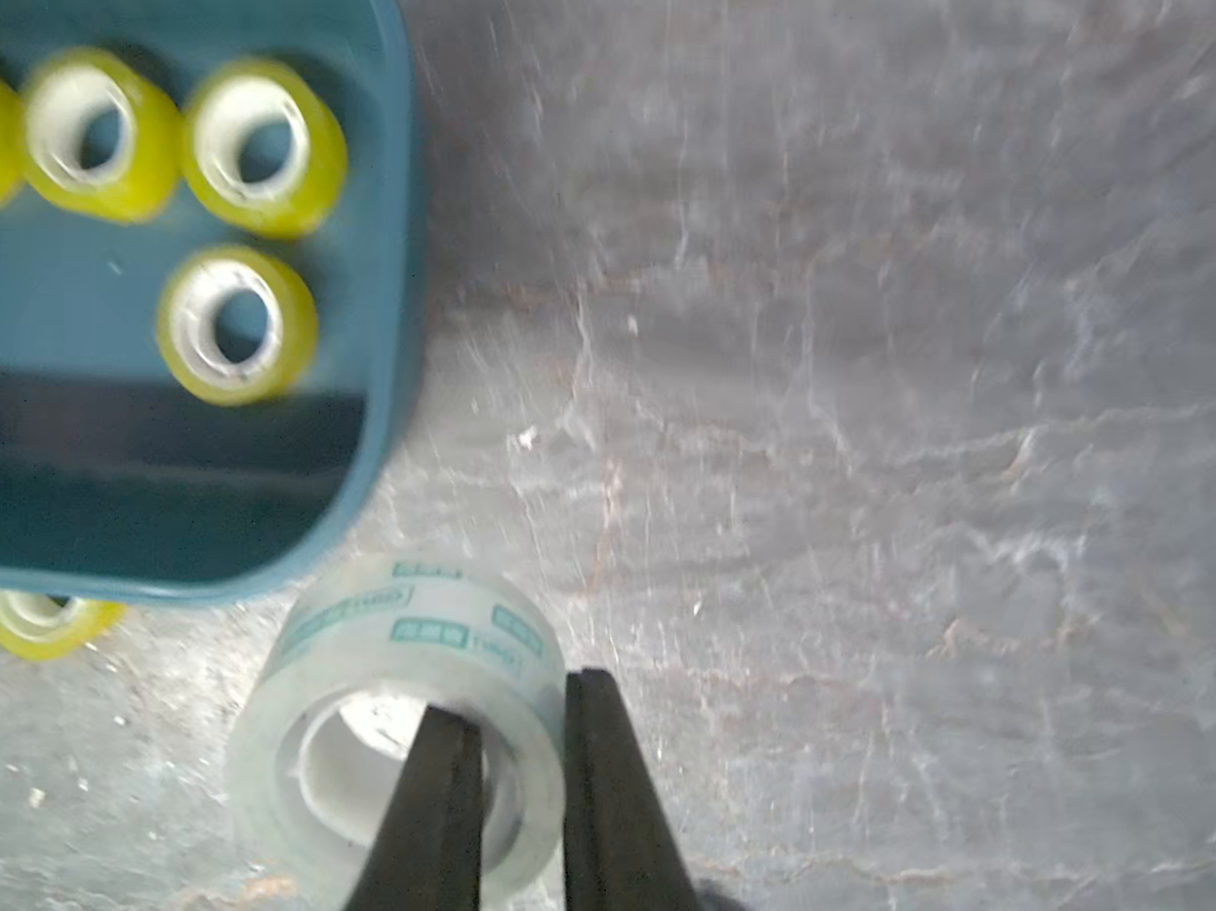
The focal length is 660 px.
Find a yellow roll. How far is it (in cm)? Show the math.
Pixel: (87, 84)
Edge pixels: (24, 128), (176, 142)
Size in the image = √((176 − 24)² + (142 − 128)²) = 153 px
True size ≈ 4.8 cm
Distance = focal length × true size / size in the image = 660 × 4.8 / 153 = 20.7 cm
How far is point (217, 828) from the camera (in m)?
0.225
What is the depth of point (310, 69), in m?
0.216
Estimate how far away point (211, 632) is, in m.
0.225
